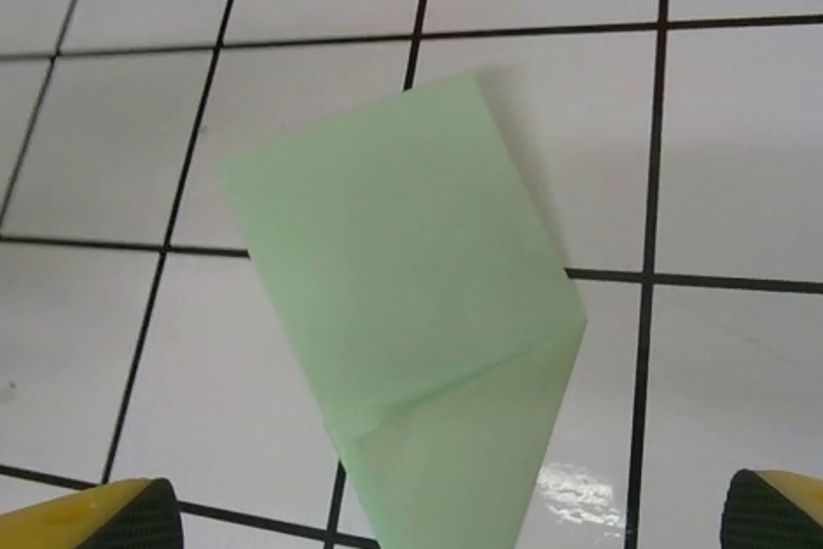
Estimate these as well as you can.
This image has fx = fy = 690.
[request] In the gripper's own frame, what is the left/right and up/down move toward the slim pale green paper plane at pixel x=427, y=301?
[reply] left by 0.6 cm / down by 5.6 cm
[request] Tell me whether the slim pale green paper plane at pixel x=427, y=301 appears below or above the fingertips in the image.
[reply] above
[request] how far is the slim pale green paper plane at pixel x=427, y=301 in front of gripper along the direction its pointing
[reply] approx. 15.3 cm
